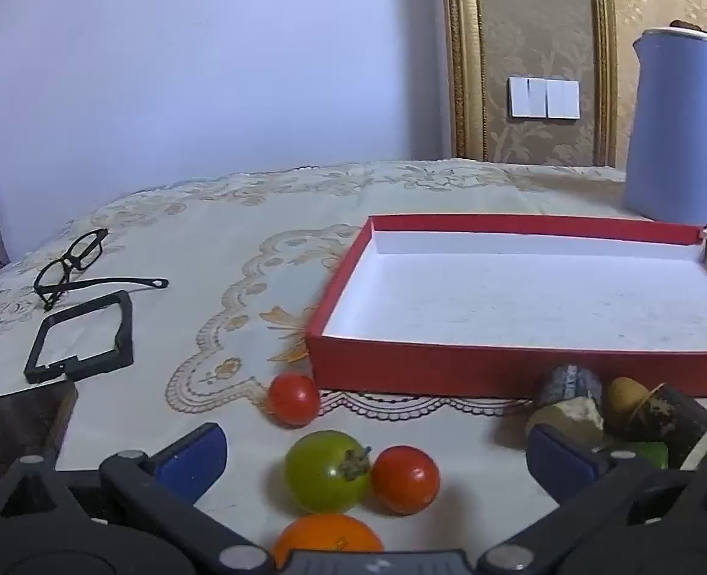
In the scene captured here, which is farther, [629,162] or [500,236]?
[629,162]

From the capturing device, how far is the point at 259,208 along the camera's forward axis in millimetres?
570

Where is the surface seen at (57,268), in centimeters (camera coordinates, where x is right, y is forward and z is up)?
(-34.6, 45.1, 2.7)

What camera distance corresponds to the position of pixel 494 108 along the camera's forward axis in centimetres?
91.1

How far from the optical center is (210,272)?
40.7 cm

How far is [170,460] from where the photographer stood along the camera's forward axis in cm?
10.4

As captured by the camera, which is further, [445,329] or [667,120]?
[667,120]

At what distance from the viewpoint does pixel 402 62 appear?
0.95 meters

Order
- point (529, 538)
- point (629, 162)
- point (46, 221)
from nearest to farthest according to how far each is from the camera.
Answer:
1. point (529, 538)
2. point (629, 162)
3. point (46, 221)

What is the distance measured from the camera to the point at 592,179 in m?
0.60

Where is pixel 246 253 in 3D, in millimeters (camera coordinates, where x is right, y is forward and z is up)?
(-104, 435, 33)

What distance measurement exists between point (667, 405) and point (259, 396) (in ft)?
0.67

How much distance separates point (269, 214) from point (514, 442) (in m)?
0.42

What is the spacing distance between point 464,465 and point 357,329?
0.415ft

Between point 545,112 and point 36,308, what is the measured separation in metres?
1.01

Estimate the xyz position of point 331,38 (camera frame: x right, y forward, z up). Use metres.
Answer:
(-0.055, 0.913, 0.559)

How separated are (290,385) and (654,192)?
1.538ft

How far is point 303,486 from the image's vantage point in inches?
6.24

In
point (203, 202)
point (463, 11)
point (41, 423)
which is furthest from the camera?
point (463, 11)

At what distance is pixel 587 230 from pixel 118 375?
0.38m

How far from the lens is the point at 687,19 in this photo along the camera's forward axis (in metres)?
0.84

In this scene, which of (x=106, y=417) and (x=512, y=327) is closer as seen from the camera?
(x=106, y=417)

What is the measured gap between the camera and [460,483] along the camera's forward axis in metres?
0.18
